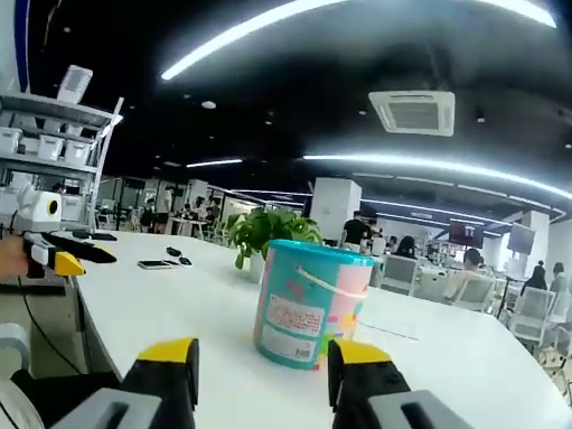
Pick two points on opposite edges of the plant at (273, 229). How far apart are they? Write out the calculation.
Physical span ≈ 30.0 cm
Opposite edges: (233, 242), (309, 218)
Span in the image = √((309 - 233)² + (242 - 218)²) = 80 px
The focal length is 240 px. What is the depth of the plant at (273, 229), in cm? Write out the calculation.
Depth = focal length × physical span / span in the image = 240 × 30.0 / 80 = 90.0 cm
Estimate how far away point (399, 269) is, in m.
2.364
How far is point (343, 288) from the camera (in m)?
0.333
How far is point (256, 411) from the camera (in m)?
0.232
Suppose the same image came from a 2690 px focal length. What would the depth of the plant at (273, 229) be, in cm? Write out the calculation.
Depth = focal length × physical span / span in the image = 2690 × 30.0 / 80 = 1008.8 cm
